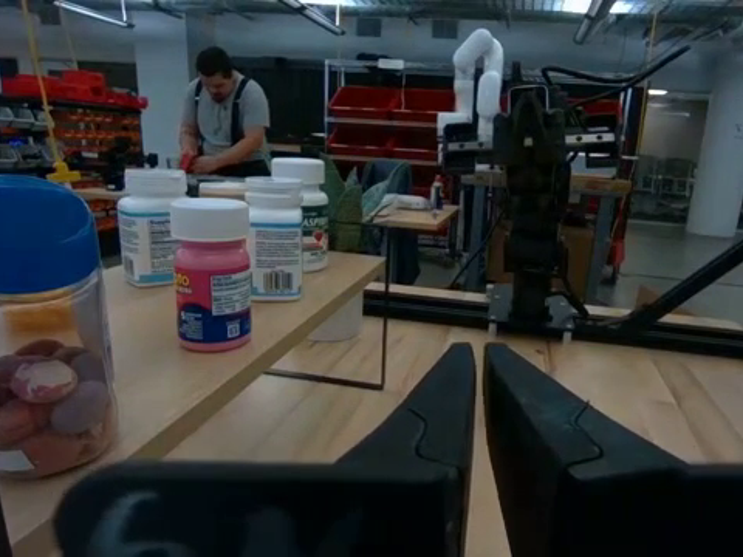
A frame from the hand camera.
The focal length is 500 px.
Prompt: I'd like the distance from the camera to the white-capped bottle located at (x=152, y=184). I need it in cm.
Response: 35.7

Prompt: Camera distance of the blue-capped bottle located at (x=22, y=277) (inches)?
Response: 5.8

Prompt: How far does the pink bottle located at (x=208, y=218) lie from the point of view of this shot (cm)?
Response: 25.0

